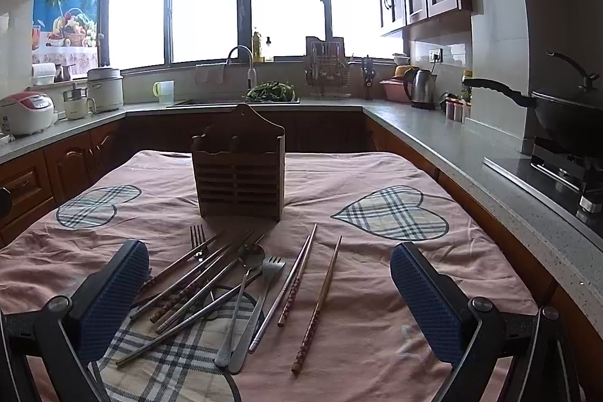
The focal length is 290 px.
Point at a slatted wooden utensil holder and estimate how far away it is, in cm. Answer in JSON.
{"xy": [238, 174], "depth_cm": 42.4}
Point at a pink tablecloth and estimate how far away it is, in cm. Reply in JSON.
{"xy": [380, 260], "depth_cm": 31.7}
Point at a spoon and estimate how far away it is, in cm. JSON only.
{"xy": [250, 261], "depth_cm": 35.0}
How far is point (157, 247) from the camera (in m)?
0.384
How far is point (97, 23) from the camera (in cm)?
209.5
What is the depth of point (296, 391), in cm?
17.5
